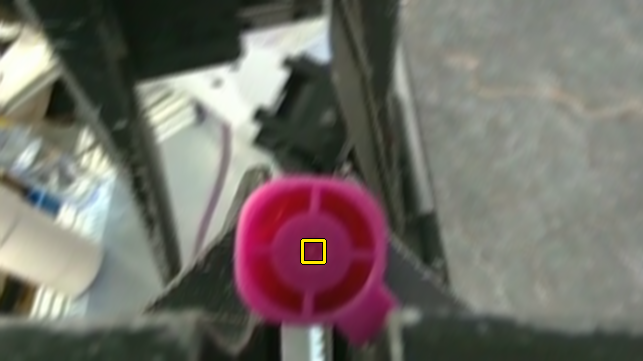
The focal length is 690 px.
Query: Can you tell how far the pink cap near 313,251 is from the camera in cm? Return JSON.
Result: {"estimate_cm": 7.1}
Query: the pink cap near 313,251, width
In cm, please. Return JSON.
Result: {"estimate_cm": 1.6}
